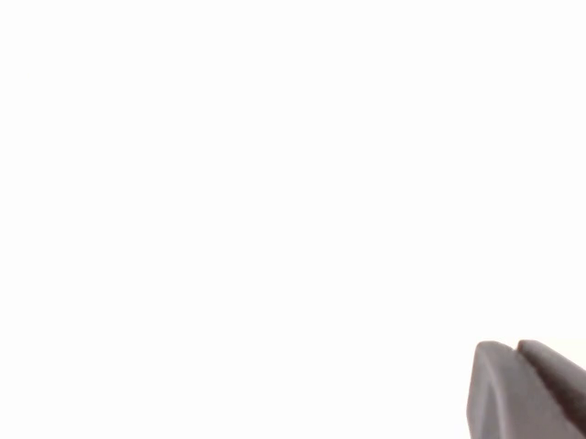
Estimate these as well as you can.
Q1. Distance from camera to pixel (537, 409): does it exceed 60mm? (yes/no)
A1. Yes.

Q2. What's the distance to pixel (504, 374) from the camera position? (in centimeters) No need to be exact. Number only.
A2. 10

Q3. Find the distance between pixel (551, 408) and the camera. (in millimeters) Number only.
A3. 88

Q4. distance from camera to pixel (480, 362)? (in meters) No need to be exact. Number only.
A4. 0.11

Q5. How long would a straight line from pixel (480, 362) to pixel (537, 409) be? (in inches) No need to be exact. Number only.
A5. 1

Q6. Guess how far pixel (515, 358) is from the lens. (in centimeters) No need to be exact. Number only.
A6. 10

